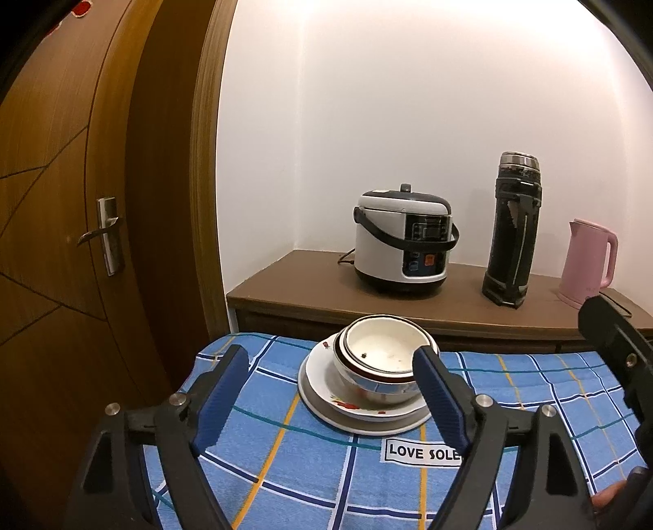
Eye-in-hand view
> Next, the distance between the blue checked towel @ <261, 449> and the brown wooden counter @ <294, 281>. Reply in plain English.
Estimated: 15 inches.
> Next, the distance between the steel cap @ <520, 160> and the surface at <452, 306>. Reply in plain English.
Estimated: 14 inches.
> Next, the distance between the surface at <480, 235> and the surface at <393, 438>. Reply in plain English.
Estimated: 28 inches.
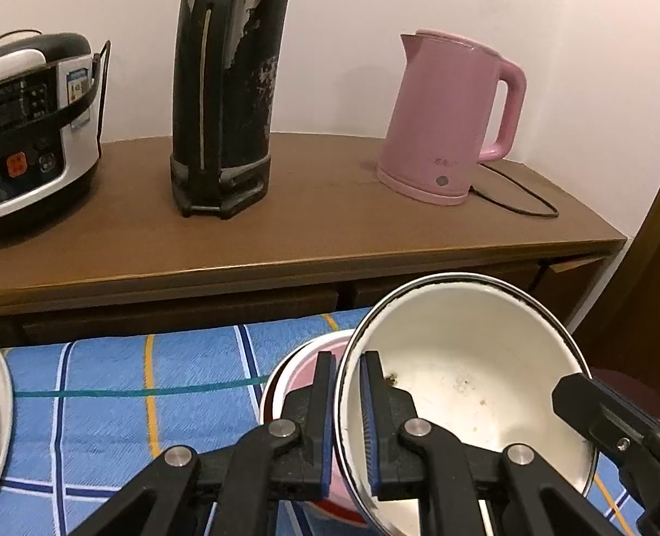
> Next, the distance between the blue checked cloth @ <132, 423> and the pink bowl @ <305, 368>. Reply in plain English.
Estimated: 5 inches.
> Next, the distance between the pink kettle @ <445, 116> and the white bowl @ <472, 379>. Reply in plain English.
Estimated: 14 inches.
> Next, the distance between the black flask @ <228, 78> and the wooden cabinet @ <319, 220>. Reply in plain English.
Estimated: 7 inches.
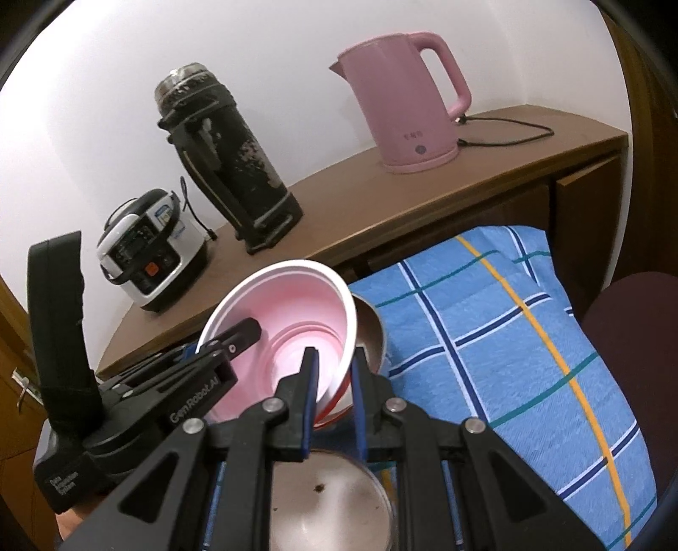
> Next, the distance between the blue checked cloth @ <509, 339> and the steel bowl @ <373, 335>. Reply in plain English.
Estimated: 5 inches.
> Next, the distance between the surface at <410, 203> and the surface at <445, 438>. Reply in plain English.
Estimated: 12 inches.
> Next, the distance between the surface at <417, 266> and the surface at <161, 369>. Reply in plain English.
Estimated: 11 inches.
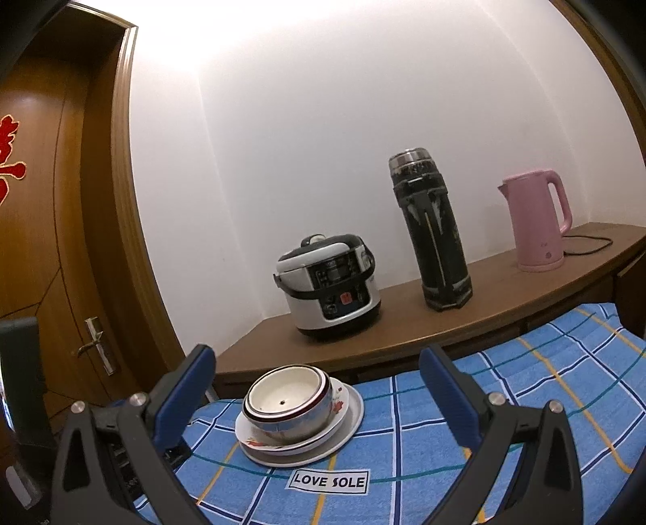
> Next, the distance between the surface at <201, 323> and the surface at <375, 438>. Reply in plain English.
Estimated: 20 inches.
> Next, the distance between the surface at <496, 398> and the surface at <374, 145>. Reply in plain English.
Estimated: 32 inches.
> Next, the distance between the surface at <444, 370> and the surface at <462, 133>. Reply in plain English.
Estimated: 34 inches.
